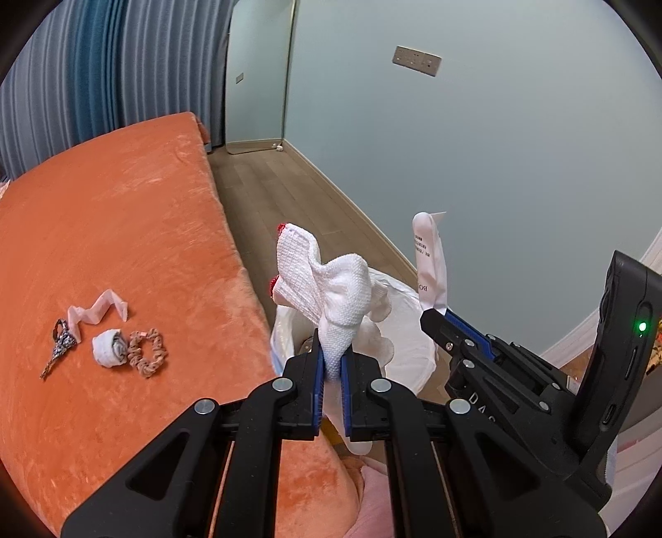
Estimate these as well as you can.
How far away does the orange bed cover at (124, 232) sit from the point where this was shot? -> 43.4cm
How far away does the surface at (300, 211) sit from the point where this was shot? -> 139.8cm
How far away does the packet at (430, 257) sit from the point where this was shot? -> 15.6cm
How far away does the beige scrunchie at (147, 352) sit from the point where this was shot? -> 29.4cm
How far away does the white knitted cloth at (331, 286) sit from the point where this was shot? -> 10.8cm
How far away does the bin at (408, 364) sit from the point where this was shot? -> 41.3cm
which one closer to camera, the surface at (365, 74) or the surface at (262, 328)? -> the surface at (262, 328)
